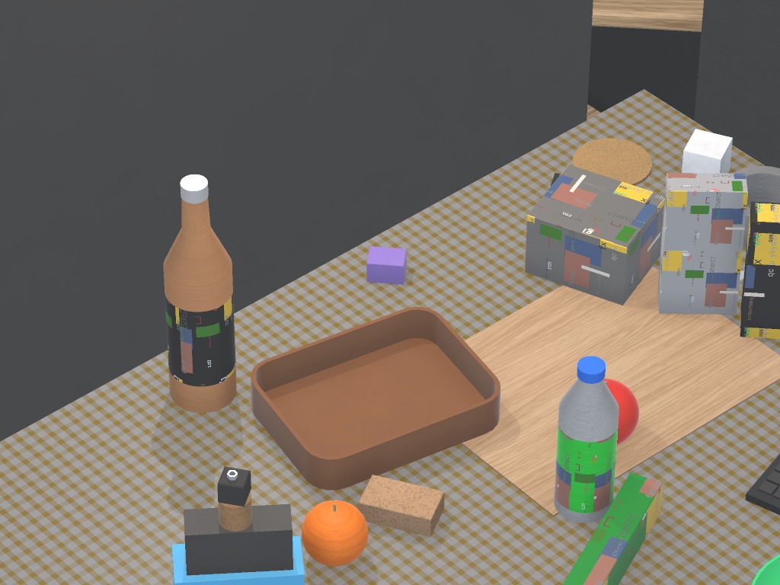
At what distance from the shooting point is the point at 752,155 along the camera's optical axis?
416.4cm

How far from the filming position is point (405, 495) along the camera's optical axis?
3468 mm

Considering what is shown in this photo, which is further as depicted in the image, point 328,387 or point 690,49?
point 690,49

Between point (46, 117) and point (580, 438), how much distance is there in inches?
27.25

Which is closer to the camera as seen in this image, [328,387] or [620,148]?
[328,387]

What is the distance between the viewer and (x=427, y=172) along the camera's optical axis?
13.300 ft

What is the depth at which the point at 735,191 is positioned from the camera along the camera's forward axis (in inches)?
142.74

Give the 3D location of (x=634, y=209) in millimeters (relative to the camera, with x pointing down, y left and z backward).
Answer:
(-98, -288, -3754)

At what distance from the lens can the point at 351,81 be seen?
3859 millimetres

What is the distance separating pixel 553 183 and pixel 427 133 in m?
0.206

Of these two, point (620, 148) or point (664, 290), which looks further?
point (620, 148)

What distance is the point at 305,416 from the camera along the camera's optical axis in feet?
11.808

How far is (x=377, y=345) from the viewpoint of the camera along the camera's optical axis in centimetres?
368.2

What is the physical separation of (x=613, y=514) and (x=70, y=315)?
0.715 metres

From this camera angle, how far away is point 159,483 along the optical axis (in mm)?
3521

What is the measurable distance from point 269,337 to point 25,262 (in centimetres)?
30.1

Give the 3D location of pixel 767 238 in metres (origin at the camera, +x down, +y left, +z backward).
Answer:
(-0.062, -0.428, -3.615)
